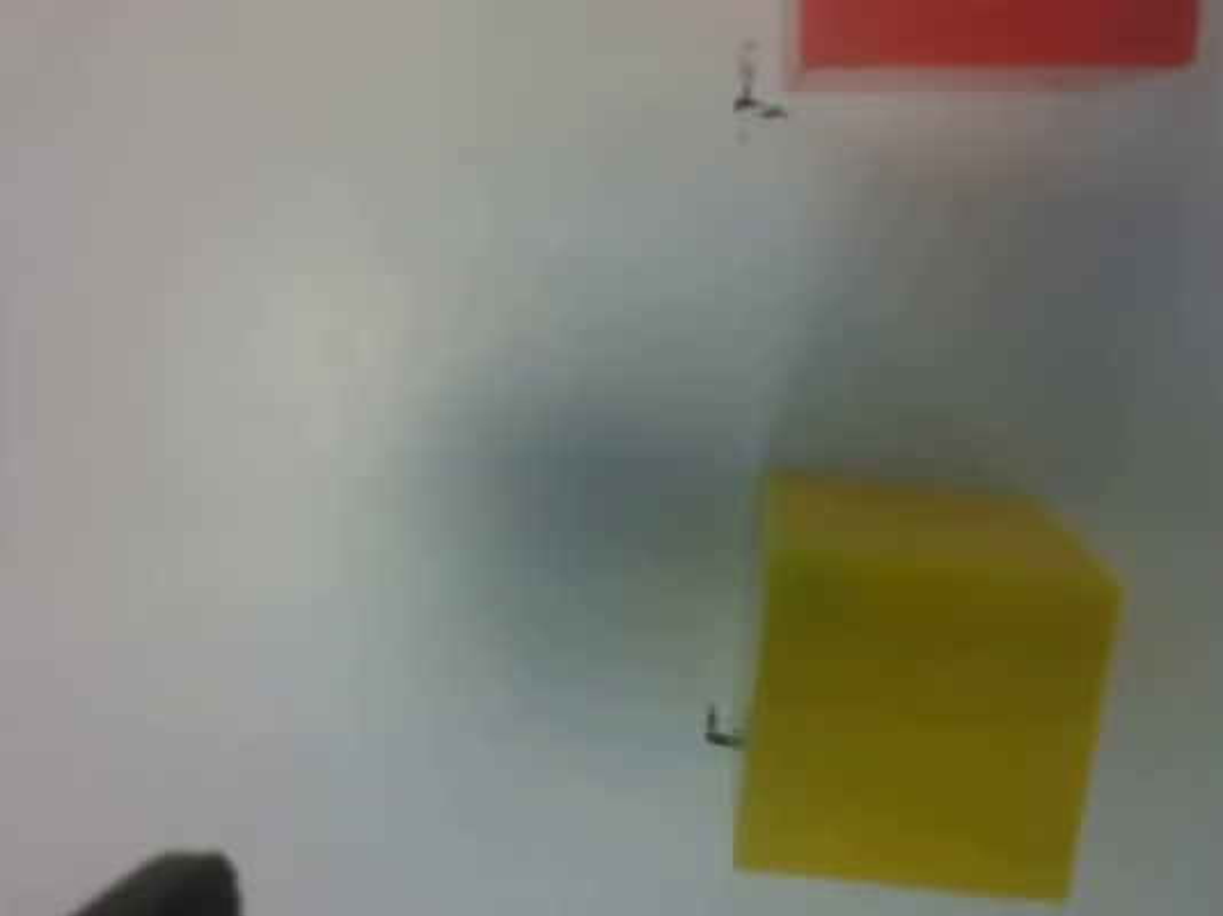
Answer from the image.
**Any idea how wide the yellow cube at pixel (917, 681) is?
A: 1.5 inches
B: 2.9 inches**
A

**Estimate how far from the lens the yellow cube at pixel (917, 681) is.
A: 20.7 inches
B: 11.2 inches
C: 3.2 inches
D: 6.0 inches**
D

